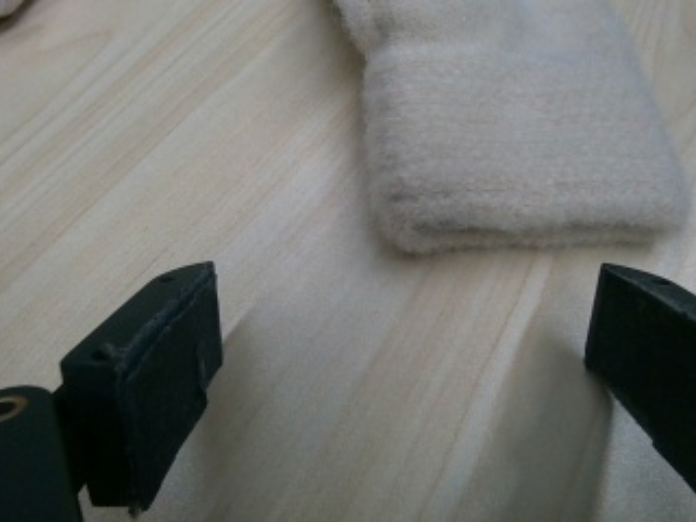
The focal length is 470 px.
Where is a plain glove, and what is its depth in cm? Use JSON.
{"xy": [512, 120], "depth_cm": 10.9}
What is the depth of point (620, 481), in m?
0.09
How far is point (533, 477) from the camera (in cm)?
9.3
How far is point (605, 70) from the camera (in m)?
0.12
